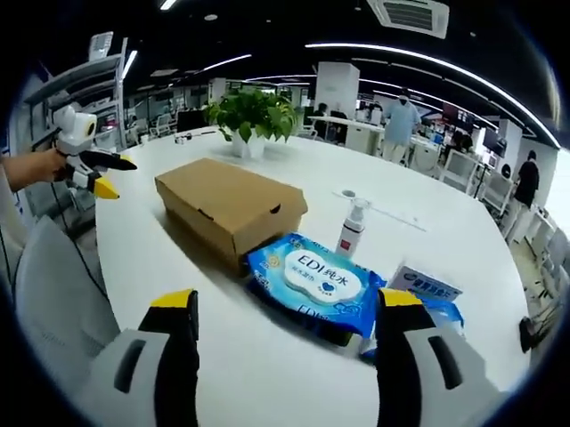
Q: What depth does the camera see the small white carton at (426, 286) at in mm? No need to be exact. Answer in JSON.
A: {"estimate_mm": 197}
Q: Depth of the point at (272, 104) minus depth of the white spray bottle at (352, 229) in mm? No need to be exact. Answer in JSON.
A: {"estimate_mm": 387}
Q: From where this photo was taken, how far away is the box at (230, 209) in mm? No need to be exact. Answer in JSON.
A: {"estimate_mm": 256}
